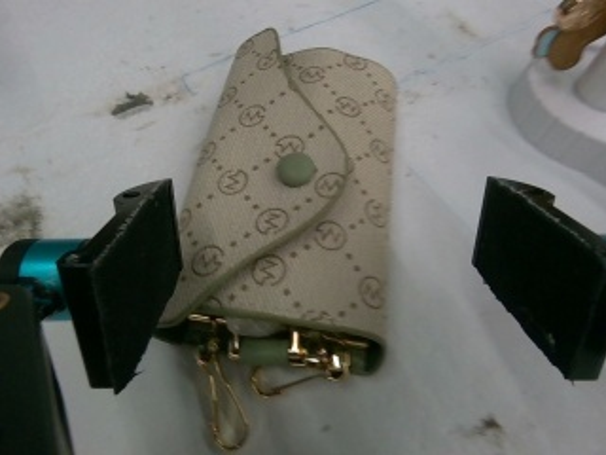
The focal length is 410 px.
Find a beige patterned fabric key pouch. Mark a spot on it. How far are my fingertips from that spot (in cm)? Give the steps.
Where the fingertips would meet: pixel (327, 251), depth: about 11.2 cm
Beige patterned fabric key pouch: pixel (277, 304), depth: about 9.8 cm
Forward = object depth - fingertip depth = 9.8 - 11.2 = -1.4 cm
Right of the fingertips: about -1.3 cm
Down from the fingertips: about 1.2 cm
Straight-line distance = sqrt(forward^2 + right^2 + down^2) = sqrt((-1.4)^2 + (-1.3)^2 + 1.2^2) = 2.3 cm
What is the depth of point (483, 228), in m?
0.103
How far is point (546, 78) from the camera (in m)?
0.160
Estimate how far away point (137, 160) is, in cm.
15.3
